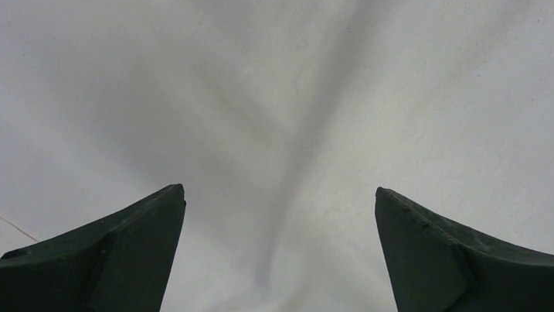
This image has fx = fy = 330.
Query: How far ahead of the fingertips, in the direction they point, is the cloth at [287, 87]? In centimetres, please. No need to be exact.
Result: 8
